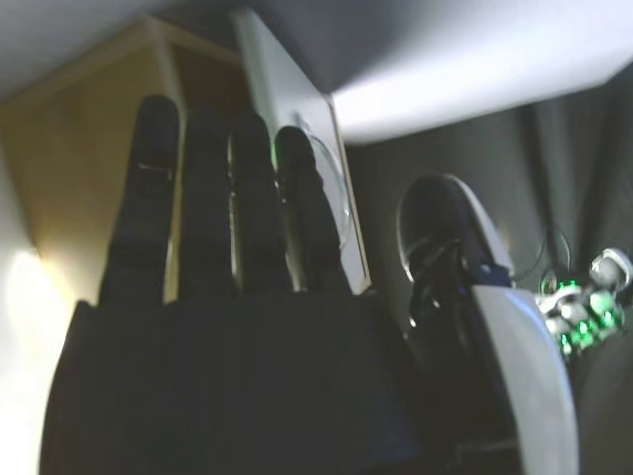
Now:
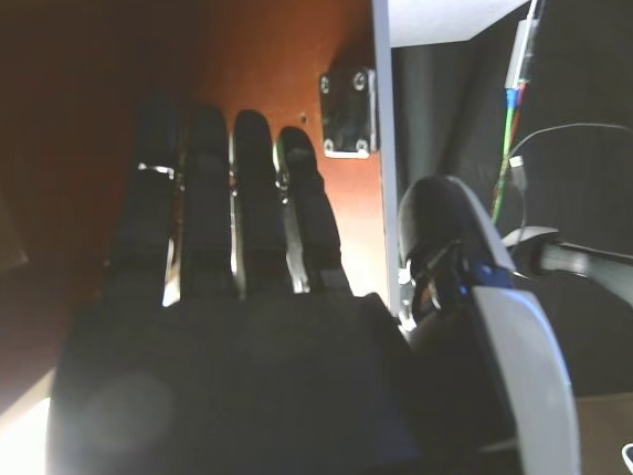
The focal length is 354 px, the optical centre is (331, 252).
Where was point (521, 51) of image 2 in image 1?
out of view
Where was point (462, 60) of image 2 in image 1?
[599, 101]
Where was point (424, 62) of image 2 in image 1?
[558, 112]
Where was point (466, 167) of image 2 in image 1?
[618, 204]
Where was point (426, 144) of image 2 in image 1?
[569, 185]
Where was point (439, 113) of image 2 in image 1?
[579, 154]
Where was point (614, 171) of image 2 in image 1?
out of view
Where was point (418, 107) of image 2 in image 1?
[555, 151]
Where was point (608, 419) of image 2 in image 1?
out of view
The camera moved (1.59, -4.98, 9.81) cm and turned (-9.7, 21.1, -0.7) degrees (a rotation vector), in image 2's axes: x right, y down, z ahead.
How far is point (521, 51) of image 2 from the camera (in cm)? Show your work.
Match in image 1: out of view, so can't triangulate
Depth: about 46.2 cm
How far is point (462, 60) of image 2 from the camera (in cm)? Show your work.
Match in image 1: (599, 101)
Lens distortion: too large to triangulate
Depth: about 83.6 cm
